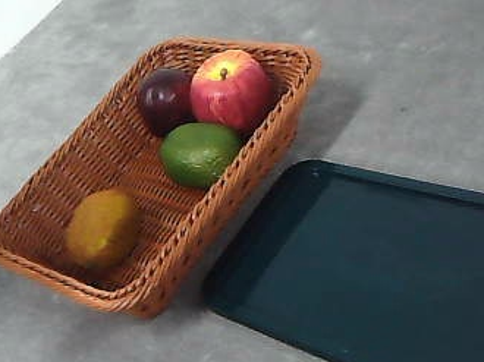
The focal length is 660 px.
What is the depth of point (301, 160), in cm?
56.5
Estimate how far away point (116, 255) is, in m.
0.539
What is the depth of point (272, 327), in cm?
47.0
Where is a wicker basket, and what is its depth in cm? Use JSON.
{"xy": [49, 245], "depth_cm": 60.7}
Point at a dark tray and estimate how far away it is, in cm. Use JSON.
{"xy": [429, 287], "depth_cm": 44.4}
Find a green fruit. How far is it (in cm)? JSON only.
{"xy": [197, 154], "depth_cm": 53.9}
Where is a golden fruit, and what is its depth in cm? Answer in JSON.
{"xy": [100, 226], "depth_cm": 53.4}
